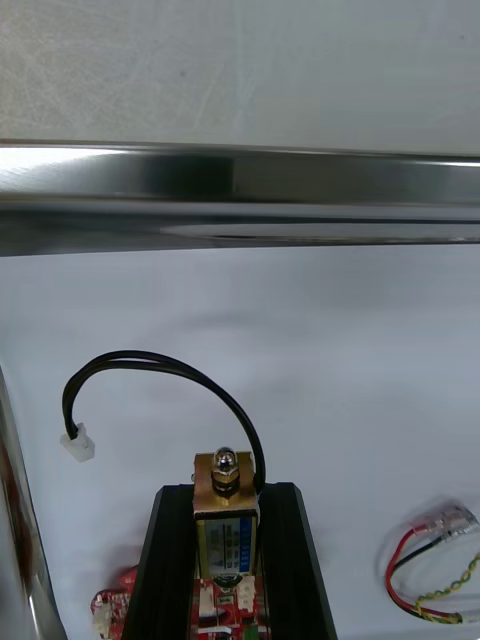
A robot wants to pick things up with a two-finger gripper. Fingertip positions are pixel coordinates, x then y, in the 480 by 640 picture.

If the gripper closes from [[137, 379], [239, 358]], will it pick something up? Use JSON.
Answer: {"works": false, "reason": "slips"}

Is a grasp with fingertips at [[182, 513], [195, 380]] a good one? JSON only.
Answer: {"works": false, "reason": "finger_hits_object"}

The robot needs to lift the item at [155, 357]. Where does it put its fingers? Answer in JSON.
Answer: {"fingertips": [[170, 405], [173, 326]]}

